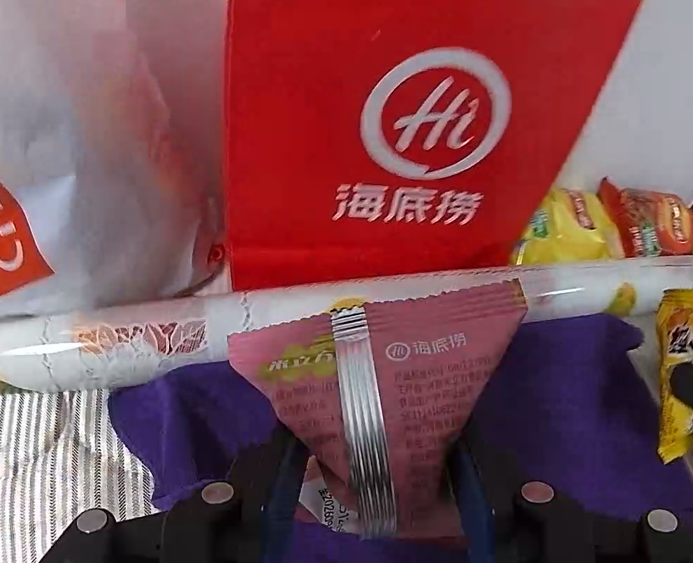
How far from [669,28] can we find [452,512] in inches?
19.17

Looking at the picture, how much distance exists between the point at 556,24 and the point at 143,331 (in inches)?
10.99

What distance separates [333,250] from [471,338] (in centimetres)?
19.8

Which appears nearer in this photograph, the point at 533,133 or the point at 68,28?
the point at 68,28

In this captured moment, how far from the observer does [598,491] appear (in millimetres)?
238

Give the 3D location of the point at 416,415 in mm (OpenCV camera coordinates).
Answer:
(15, 29, 90)

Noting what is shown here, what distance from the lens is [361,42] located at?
0.179 metres

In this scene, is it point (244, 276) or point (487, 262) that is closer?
point (244, 276)

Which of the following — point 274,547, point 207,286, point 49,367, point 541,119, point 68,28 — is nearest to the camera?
point 274,547

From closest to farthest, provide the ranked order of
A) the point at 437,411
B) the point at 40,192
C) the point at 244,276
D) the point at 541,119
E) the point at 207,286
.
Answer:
1. the point at 437,411
2. the point at 40,192
3. the point at 541,119
4. the point at 244,276
5. the point at 207,286

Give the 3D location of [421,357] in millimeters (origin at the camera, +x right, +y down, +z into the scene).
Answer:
(17, 17, 96)

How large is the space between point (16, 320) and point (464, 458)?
0.835ft

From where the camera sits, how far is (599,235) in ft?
1.255

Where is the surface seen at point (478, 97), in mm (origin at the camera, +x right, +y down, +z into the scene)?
(70, -102, 212)

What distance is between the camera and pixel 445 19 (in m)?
0.174

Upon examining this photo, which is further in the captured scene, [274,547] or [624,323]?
[624,323]

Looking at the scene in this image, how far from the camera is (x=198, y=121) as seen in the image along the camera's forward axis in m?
0.303

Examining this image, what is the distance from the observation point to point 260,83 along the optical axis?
0.613 feet

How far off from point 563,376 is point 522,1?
0.260m

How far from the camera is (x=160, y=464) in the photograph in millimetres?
195

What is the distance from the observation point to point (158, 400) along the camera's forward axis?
0.214 m

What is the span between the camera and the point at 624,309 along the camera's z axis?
0.320m
